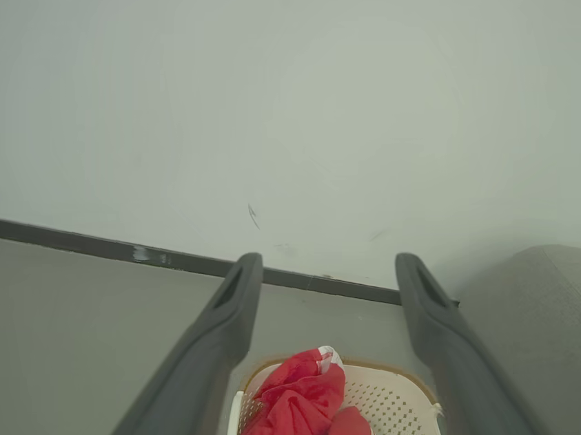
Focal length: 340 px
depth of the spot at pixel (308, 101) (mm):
521
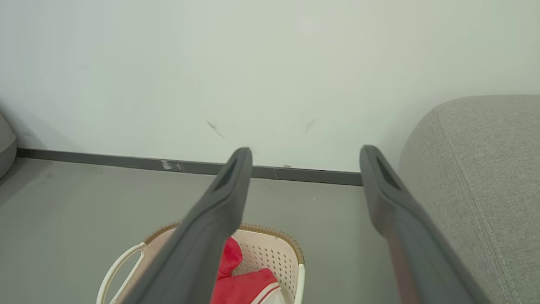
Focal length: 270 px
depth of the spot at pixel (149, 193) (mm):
820
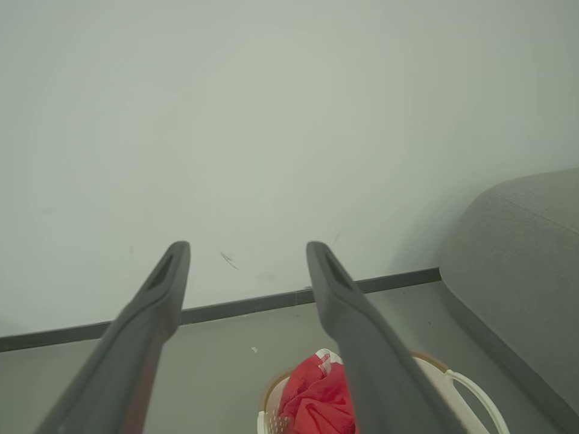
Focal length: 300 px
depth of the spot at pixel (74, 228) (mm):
538
